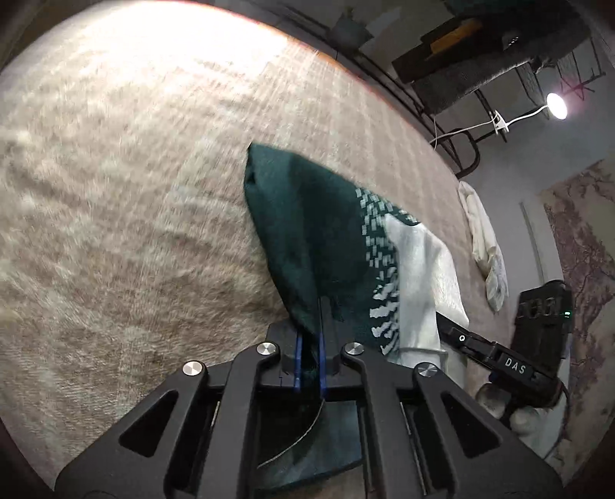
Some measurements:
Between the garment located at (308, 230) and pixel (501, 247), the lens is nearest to the garment located at (308, 230).
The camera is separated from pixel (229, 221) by 12.5 cm.
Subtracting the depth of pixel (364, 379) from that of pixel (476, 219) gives 30.8 cm.
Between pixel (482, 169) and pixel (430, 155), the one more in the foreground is pixel (430, 155).
